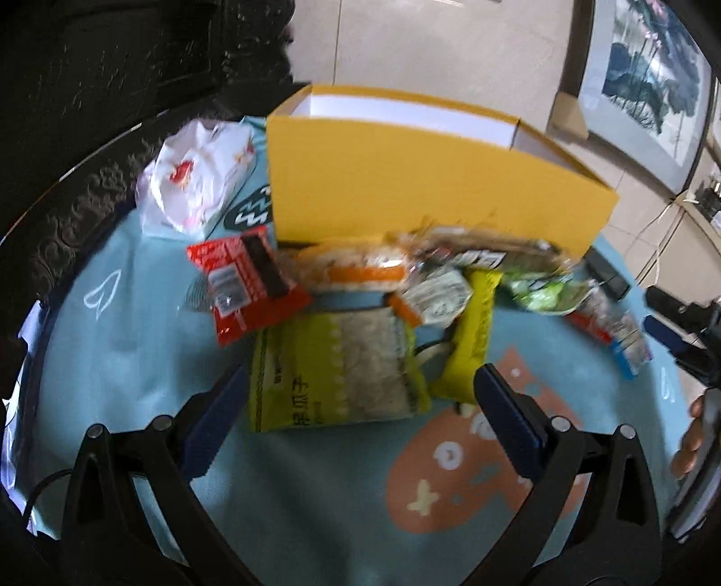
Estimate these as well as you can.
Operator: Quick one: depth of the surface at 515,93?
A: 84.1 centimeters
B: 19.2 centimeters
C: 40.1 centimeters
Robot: C
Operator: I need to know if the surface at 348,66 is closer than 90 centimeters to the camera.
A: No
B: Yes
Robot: B
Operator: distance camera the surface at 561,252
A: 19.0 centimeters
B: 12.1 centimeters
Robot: A
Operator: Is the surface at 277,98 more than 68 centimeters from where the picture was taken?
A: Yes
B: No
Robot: B
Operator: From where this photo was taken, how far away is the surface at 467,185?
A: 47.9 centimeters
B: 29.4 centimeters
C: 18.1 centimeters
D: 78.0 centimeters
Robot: C
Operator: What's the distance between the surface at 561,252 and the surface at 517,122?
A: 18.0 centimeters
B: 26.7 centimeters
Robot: B
